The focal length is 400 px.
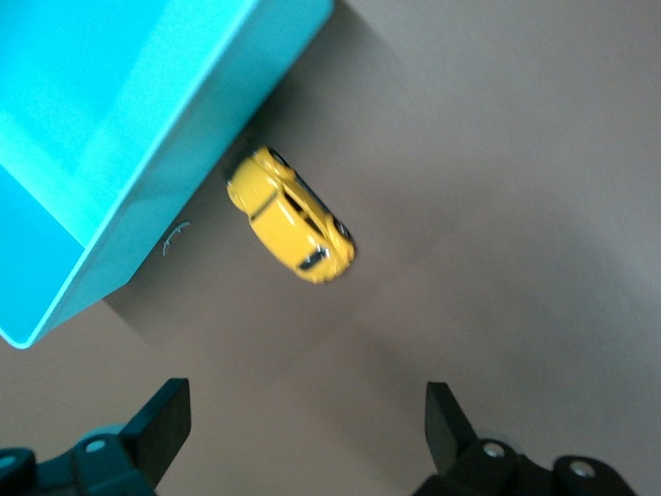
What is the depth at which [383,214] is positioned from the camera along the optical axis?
0.962 feet

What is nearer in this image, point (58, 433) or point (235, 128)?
point (235, 128)

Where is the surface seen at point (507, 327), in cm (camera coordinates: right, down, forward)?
(12.8, 5.5, 29.3)

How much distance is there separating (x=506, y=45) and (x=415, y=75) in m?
0.056

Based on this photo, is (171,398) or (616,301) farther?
(616,301)

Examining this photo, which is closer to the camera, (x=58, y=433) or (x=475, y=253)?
(x=475, y=253)

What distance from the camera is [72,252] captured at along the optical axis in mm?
361

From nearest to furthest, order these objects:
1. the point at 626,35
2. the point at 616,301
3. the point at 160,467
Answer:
the point at 160,467, the point at 626,35, the point at 616,301

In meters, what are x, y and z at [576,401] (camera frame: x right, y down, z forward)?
(0.181, 0.111, 0.296)

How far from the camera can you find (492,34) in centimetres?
24.2

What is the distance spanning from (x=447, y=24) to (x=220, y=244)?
23.2cm

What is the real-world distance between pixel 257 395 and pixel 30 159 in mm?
298

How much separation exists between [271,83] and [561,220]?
0.216 meters

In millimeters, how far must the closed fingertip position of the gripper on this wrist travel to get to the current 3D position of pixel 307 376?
193

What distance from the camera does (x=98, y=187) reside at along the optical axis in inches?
13.74

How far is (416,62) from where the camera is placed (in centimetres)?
25.7

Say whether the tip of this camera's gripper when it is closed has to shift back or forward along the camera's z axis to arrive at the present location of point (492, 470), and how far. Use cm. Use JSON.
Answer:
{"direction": "back", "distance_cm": 6.8}

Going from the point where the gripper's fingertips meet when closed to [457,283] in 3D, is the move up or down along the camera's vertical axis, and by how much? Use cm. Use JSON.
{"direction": "up", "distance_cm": 3.9}

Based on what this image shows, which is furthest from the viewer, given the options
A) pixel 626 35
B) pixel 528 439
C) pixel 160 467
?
pixel 528 439

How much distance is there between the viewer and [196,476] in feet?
1.397

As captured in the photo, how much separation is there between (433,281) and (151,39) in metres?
0.279

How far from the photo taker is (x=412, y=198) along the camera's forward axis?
0.933ft

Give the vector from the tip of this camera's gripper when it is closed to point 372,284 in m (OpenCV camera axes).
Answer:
(0.040, -0.037, 0.147)

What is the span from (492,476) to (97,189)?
37.1cm

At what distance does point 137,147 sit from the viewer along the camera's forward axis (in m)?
0.328

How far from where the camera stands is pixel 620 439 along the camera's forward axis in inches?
11.65

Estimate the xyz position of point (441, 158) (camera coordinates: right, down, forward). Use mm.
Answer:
(73, -64, 271)
